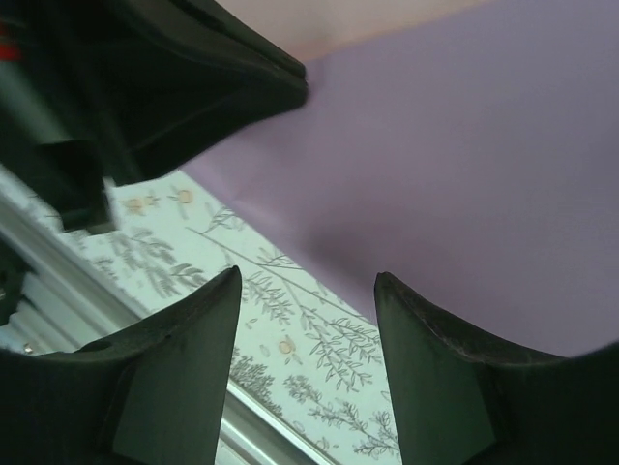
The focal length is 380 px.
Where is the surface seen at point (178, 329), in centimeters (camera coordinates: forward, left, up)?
(8.7, 3.0, -2.3)

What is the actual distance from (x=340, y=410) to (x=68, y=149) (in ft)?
0.610

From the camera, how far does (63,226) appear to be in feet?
0.396

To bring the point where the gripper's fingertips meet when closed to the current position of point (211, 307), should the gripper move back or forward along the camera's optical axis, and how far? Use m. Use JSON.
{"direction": "back", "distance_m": 0.044}

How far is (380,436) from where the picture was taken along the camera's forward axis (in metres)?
0.210

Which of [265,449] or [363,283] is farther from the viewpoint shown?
[265,449]

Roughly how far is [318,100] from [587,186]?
0.121 m

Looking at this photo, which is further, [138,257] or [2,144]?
[138,257]

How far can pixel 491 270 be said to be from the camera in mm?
170

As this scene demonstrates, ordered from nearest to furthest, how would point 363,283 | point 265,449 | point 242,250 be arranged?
1. point 363,283
2. point 242,250
3. point 265,449

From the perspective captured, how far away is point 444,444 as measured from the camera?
0.243 feet

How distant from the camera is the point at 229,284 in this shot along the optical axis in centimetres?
12.9

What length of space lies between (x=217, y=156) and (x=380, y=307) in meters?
0.128

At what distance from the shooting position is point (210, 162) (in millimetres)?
215

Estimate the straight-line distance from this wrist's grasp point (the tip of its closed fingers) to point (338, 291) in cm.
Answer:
5.6

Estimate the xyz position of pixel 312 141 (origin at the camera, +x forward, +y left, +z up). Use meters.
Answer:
(0.190, -0.001, 0.044)

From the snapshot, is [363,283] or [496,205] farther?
[363,283]

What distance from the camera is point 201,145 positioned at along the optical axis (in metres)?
0.154

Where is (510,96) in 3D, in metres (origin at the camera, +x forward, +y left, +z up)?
(0.154, -0.081, 0.055)

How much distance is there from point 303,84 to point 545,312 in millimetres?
144

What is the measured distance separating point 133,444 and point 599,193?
0.176 m

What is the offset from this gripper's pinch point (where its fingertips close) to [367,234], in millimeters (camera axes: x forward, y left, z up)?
(40, -29, 17)

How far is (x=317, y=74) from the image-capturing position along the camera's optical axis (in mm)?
182

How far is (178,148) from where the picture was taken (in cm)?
14.9

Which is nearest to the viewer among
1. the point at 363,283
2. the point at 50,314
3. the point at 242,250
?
the point at 363,283

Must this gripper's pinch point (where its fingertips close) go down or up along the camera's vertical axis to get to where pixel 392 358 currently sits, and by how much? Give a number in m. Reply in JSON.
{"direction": "down", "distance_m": 0.020}

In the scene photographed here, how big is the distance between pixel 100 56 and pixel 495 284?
17.2cm
